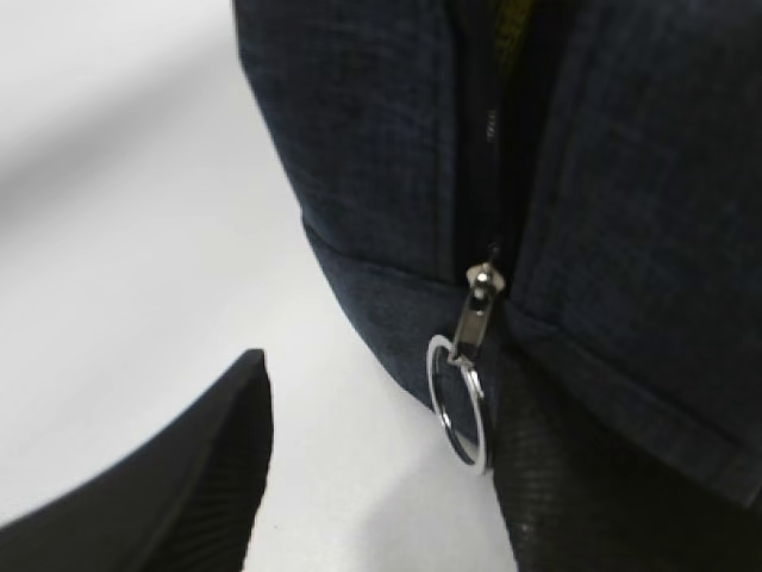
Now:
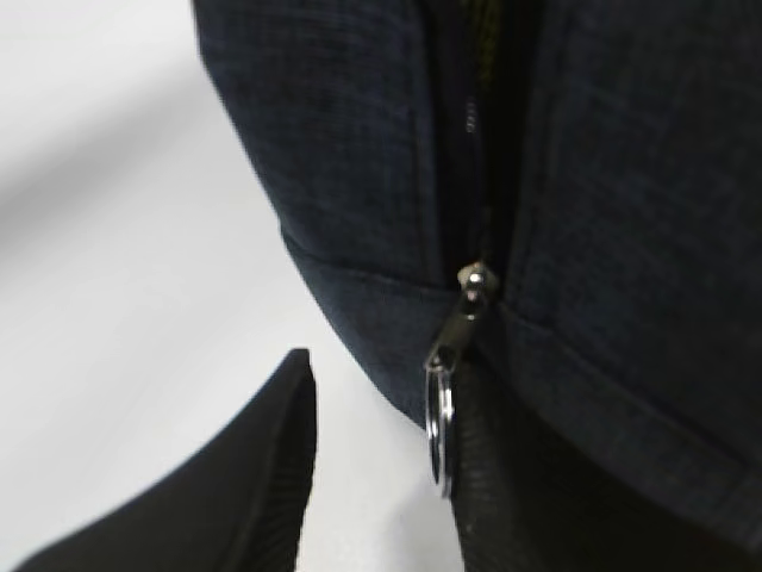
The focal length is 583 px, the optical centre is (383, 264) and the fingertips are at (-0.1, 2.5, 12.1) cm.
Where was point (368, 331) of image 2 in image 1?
[379, 319]
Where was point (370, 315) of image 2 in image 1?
[382, 304]
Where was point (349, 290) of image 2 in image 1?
[363, 280]
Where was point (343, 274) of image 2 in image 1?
[359, 266]
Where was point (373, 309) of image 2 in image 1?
[384, 299]
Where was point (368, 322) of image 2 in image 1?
[379, 311]
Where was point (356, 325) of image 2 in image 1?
[368, 313]
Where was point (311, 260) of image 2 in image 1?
[330, 251]
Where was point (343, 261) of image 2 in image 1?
[360, 254]
